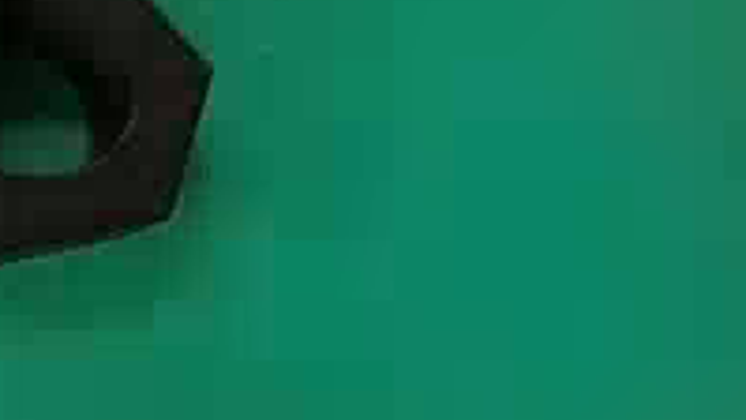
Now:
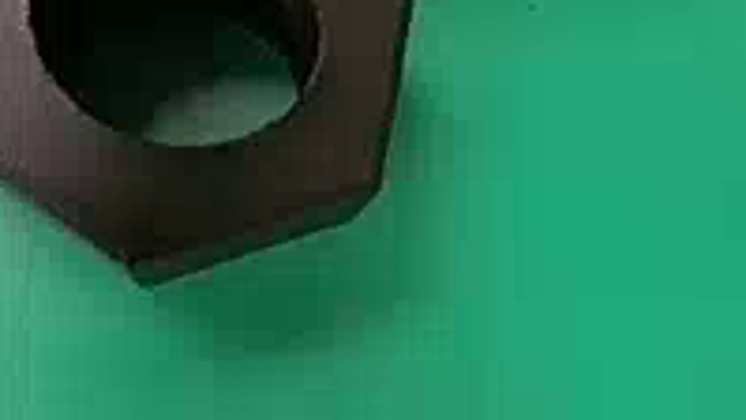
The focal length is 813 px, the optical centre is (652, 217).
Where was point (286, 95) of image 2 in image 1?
[78, 143]
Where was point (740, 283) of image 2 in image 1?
[442, 311]
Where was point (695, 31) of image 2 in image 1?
[426, 113]
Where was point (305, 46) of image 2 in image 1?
[107, 106]
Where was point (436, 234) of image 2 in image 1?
[195, 257]
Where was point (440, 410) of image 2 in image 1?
[184, 397]
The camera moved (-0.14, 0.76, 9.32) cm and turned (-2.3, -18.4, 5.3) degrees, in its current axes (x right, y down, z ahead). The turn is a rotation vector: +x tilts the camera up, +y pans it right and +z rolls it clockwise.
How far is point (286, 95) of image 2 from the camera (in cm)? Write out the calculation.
Match in image 1: (78, 143)
Lens distortion: too large to triangulate
Depth ≈ 21.1 cm
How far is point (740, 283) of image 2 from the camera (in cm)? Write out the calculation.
Match in image 1: (442, 311)
Lens distortion: small
With the camera's turn undone = (442, 311) rotated by (2.3, 18.4, -5.3) degrees = (715, 282)
Disparity in x = 715 − 740 = -25 px
Pixels from centre = 715 − 652 = 63 px
Depth = (focal length × move right − pixels from centre × move ahead) / disparity = (813 × (-0.14) − 63 × 9.32) / (-25) = (-113.82 − 587.16) / (-25) = -700.98 / (-25) = 28.0 cm
